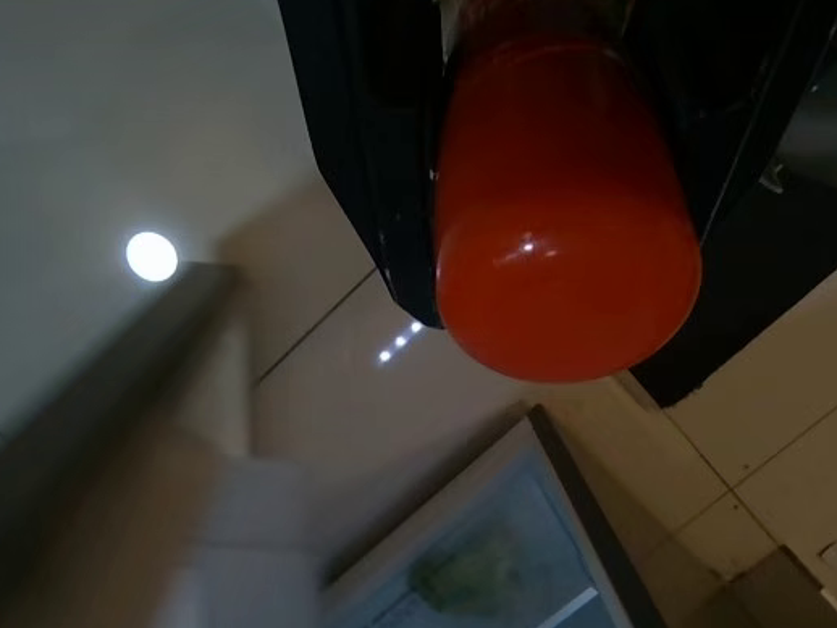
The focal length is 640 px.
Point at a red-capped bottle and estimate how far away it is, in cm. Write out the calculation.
Pixel: (564, 230)
Endpoints: (435, 185), (681, 185)
Span in the image = 681 − 435 = 246 px
True span ≈ 2.4 cm
Depth = focal length × true span ÷ span in the image = 640 × 2.4 ÷ 246 = 6.2 cm
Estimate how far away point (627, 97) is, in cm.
6.4
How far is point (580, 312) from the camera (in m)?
0.062
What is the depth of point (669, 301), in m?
0.063
